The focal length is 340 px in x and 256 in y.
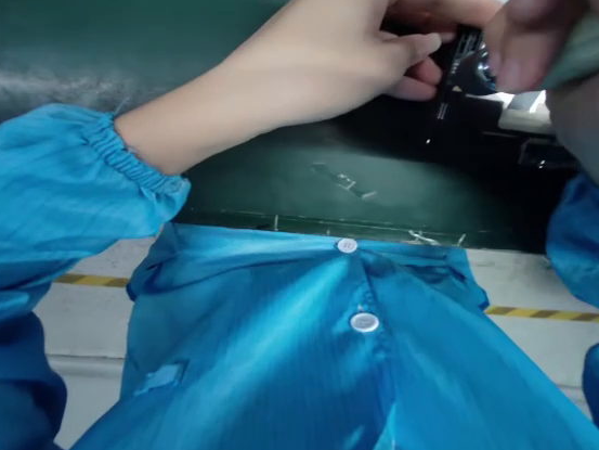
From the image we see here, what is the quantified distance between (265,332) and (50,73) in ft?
0.841

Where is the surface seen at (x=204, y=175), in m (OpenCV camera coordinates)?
(-0.063, -0.043, 0.213)

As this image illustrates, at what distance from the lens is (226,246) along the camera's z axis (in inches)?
14.78

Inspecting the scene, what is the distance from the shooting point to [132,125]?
0.131m

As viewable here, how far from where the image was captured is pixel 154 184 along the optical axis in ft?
0.499

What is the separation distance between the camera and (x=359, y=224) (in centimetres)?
24.5

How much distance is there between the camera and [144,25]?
169mm

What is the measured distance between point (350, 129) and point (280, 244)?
0.200 metres

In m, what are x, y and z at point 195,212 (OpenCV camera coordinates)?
(-0.071, -0.012, 0.226)

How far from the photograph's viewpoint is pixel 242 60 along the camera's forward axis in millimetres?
124

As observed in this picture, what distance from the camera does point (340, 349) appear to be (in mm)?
246

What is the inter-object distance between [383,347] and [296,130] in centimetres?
19.7

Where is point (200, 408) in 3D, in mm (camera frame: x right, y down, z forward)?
(-51, 120, 187)

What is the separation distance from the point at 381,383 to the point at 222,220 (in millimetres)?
159

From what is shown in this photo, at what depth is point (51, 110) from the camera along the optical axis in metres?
0.143

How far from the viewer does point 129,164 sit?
0.438 feet
